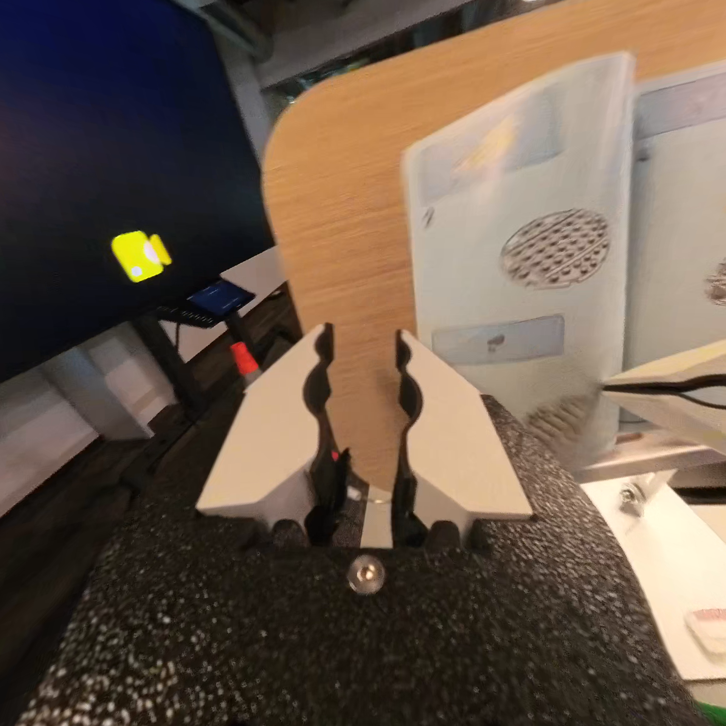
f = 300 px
depth of the point at (548, 0)
[1] 294.7 centimeters
[2] 609.9 centimeters
Answer:
[1] 294.7 centimeters
Work out how far the point at (323, 171) is from the camera's viewpoint.
[1] 15.6 centimeters
[2] 129.1 centimeters
[3] 31.5 centimeters
[4] 63.8 centimeters
Answer:
[1] 15.6 centimeters
nearer the camera? the point at (258, 387) or the point at (365, 151)
[1] the point at (365, 151)
[2] the point at (258, 387)
Answer:
[2] the point at (258, 387)
How much farther than the point at (427, 586) is the point at (556, 362) from the camera?
[1] 20.6 centimeters
[2] 10.4 centimeters
Answer:
[2] 10.4 centimeters
Camera distance of the point at (275, 160)?
[1] 15.5 centimeters
[2] 7.9 centimeters
Answer:
[1] 15.5 centimeters
